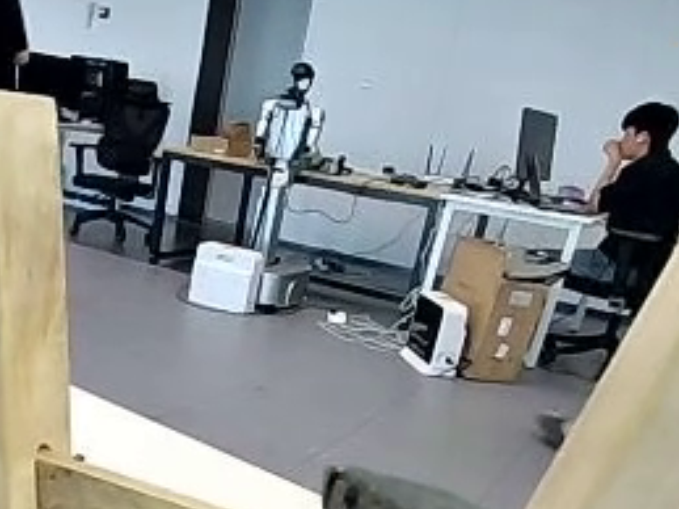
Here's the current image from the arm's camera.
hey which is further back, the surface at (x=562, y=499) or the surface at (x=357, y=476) The surface at (x=562, y=499) sits farther back.
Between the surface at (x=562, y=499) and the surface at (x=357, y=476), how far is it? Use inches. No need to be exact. Just about 4 in.
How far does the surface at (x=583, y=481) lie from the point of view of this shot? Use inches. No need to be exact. It's about 6 in away.
